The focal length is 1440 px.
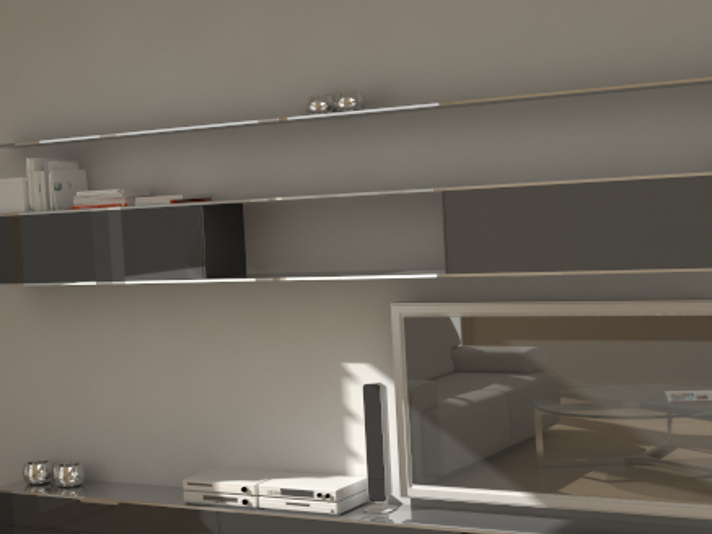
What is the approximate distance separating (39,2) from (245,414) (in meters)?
2.02

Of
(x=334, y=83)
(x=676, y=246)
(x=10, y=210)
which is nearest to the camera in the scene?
(x=676, y=246)

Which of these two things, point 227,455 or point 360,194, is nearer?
point 360,194

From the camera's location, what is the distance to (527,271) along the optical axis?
195 inches

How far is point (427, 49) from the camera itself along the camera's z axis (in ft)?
17.7

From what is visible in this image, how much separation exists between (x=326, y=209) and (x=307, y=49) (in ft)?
2.05

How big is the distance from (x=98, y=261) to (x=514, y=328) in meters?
1.72

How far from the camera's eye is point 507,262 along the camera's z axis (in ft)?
16.4

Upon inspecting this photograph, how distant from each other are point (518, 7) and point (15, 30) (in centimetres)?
234

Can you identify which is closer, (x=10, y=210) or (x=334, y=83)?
(x=334, y=83)

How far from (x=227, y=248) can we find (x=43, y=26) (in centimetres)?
140

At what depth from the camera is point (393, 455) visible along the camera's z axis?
220 inches

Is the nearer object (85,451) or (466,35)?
(466,35)

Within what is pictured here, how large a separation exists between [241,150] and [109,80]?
73 cm

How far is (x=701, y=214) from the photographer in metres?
4.69

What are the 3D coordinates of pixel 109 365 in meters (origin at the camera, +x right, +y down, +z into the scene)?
(-1.07, 0.43, 6.20)

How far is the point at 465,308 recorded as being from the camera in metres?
5.30

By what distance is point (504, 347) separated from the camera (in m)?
5.25

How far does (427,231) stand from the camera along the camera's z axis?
17.9 ft

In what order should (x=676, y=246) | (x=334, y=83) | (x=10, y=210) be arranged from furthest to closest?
(x=10, y=210)
(x=334, y=83)
(x=676, y=246)

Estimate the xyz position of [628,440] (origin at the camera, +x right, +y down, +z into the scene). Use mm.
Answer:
(920, 593, 5063)

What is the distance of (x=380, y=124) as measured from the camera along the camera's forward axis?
5.51m

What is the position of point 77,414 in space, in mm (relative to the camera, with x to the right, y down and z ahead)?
(-1230, 653, 6297)
